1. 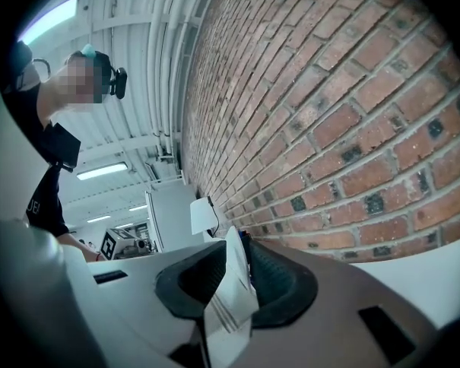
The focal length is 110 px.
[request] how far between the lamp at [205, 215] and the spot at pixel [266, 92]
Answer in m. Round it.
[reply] My estimate is 0.59 m.
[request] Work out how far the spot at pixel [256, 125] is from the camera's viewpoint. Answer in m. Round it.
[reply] Depth: 0.37 m.
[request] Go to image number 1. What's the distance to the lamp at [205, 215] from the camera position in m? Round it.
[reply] Somewhere near 0.59 m.
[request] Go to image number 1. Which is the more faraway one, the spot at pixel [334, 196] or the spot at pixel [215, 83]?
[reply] I think the spot at pixel [215, 83].
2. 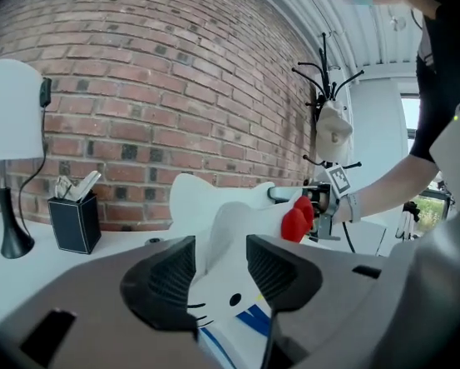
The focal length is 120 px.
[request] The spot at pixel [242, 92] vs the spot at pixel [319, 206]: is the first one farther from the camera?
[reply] Yes
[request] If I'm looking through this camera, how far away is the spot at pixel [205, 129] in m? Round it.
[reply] Looks like 0.41 m.
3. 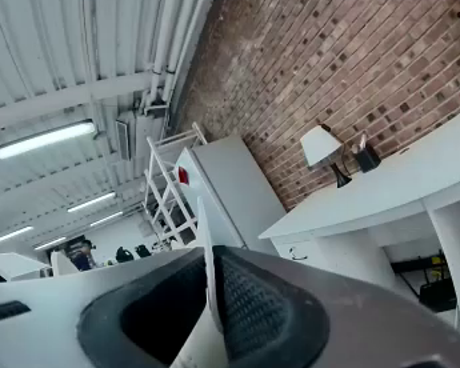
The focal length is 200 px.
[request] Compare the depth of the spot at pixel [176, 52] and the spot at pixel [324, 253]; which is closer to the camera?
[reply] The nearer one is the spot at pixel [324, 253].
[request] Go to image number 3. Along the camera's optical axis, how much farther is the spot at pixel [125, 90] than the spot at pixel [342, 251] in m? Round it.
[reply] The gap is 1.18 m.
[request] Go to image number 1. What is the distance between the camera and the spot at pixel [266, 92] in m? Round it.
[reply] It's 0.30 m away.
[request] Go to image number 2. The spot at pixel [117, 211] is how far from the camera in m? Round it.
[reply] Approximately 0.29 m.
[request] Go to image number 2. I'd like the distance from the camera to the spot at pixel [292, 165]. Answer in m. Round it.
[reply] Depth: 0.80 m.
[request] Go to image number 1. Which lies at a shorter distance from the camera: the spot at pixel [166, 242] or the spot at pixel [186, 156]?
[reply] The spot at pixel [166, 242], it seems.
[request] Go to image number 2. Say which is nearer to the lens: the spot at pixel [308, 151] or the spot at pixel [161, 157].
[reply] It's the spot at pixel [161, 157].
